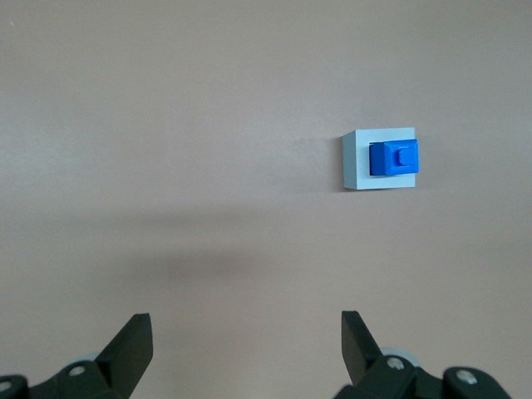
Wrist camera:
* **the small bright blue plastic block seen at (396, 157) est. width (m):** 0.047
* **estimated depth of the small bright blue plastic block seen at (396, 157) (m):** 0.426
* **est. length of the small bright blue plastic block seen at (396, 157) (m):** 0.070
